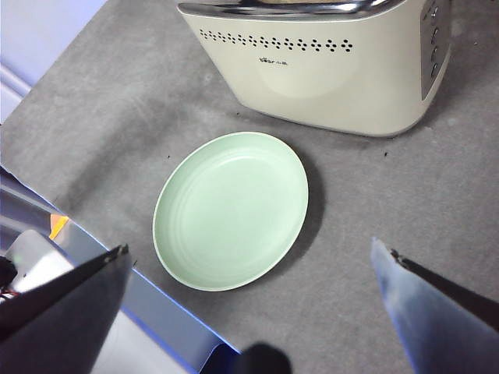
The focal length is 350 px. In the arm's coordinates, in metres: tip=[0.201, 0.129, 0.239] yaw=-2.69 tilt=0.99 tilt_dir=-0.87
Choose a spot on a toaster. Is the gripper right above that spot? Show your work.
Toaster: at (354, 66)
Going straight down, the gripper lands at: (341, 345)
Error right in the picture ≈ 0.055 m
Error up in the picture ≈ 0.193 m
Picture right, in the arm's axes = (cos(yaw), sin(yaw)) = (cos(-2.69), sin(-2.69)) = (-0.900, -0.436)
Picture up, in the arm's axes = (-sin(yaw), cos(yaw)) = (0.436, -0.900)
Move = error right · picture right + error up · picture up = 0.055 · (-0.900, -0.436) + 0.193 · (0.436, -0.900) = (0.035, -0.198) m
Goal = tip + move = (0.201, 0.129) + (0.035, -0.198) = (0.236, -0.069) m
Distance to move = √(0.035² + (-0.198)²) = 0.201 m
Lined up (within 0.02 m)? 0.201 ≥ 0.02, so no
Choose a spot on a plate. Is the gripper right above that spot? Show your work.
Plate: at (231, 209)
Going straight down, the gripper lands at: (341, 345)
Error right in the picture ≈ -0.109 m
Error up in the picture ≈ 0.152 m
Picture right, in the arm's axes = (cos(yaw), sin(yaw)) = (cos(-2.69), sin(-2.69)) = (-0.900, -0.436)
Picture up, in the arm's axes = (-sin(yaw), cos(yaw)) = (0.436, -0.900)
Move = error right · picture right + error up · picture up = -0.109 · (-0.900, -0.436) + 0.152 · (0.436, -0.900) = (0.164, -0.089) m
Goal = tip + move = (0.201, 0.129) + (0.164, -0.089) = (0.365, 0.040) m
Distance to move = √(0.164² + (-0.089)²) = 0.187 m
Lined up (within 0.02 m)? 0.187 ≥ 0.02, so no
